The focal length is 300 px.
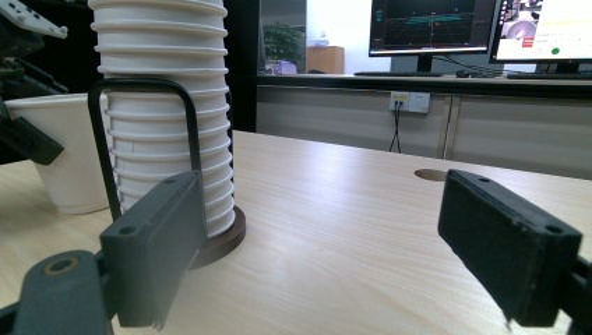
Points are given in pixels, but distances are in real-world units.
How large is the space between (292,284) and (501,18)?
1.66 meters

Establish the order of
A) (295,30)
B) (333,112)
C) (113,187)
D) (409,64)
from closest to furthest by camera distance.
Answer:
(113,187)
(333,112)
(409,64)
(295,30)

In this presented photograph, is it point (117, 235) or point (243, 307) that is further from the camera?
point (243, 307)

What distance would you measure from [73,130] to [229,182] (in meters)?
0.15

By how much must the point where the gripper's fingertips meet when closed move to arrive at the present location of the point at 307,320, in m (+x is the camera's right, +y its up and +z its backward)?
(-0.002, -0.080, -0.058)

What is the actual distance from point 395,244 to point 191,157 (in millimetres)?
171

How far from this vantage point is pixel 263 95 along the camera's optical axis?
1.79 m

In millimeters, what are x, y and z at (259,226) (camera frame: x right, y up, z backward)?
(-33, -54, -273)

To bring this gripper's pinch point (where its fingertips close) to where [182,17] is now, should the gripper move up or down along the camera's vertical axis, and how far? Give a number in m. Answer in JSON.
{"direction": "up", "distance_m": 0.097}

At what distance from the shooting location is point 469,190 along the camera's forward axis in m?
0.09

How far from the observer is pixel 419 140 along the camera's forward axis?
138.9cm

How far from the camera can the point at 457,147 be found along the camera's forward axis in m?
1.31

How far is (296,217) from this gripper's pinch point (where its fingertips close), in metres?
0.18

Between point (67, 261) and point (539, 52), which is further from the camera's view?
point (539, 52)

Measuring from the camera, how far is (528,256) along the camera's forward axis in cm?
6.6

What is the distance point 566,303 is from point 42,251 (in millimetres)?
309

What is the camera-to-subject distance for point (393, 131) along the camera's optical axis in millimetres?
1446

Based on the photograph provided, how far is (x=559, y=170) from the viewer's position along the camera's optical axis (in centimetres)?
113.2

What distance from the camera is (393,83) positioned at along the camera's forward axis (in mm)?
1296

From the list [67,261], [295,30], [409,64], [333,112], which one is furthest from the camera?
[295,30]

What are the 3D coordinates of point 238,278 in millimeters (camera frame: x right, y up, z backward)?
(-39, -76, -205)

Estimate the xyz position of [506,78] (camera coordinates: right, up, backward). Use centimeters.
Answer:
(83.9, 35.1, -119.9)

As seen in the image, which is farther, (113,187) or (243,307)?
(113,187)

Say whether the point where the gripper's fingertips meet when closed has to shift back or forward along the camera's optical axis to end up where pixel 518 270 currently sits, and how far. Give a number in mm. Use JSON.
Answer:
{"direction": "back", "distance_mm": 43}

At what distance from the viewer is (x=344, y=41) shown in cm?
438.1

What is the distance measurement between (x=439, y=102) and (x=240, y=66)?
2.907ft

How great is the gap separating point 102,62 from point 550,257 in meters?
0.24
